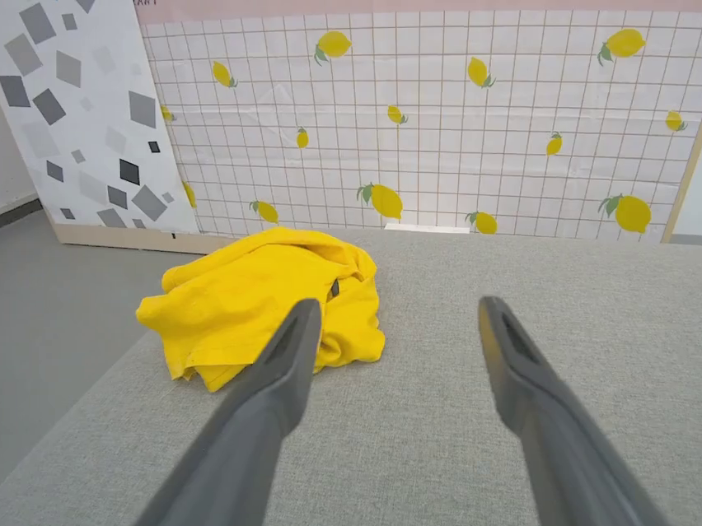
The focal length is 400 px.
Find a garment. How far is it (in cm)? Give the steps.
Position in the image: (253, 297)
Endpoints: (147, 327), (376, 285)
Span in the image = √((376 − 147)² + (327 − 285)²) = 233 px
Physical span ≈ 17.1 cm
Depth = focal length × physical span / span in the image = 400 × 17.1 / 233 = 29.4 cm
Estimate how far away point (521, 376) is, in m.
0.080
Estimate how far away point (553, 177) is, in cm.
90.3
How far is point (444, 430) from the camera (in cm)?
25.1
